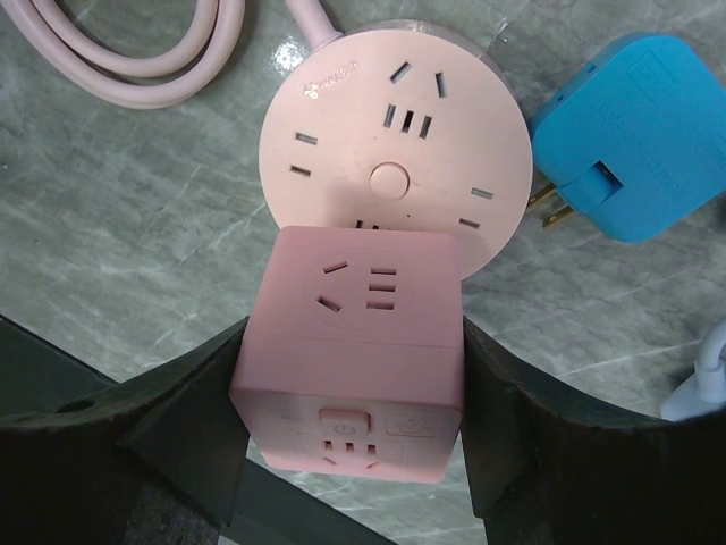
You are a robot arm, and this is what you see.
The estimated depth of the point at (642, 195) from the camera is 6.4 inches.
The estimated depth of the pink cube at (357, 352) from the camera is 4.4 inches.
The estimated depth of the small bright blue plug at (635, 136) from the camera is 6.0 inches.
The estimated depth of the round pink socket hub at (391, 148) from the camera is 6.2 inches.
